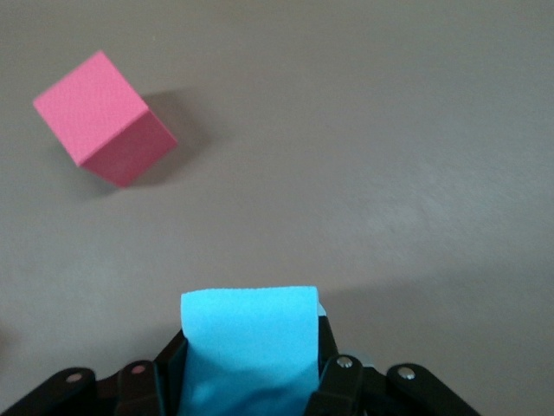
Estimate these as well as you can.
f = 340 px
Is the camera closer to the surface at 132,82 than to the surface at 92,379? Yes or no?
No
Checking: how far is the surface at 257,184 from my camera right now?
26.8 centimeters
Who's closer to the camera, the surface at 537,268 or the surface at 244,39?
The surface at 537,268
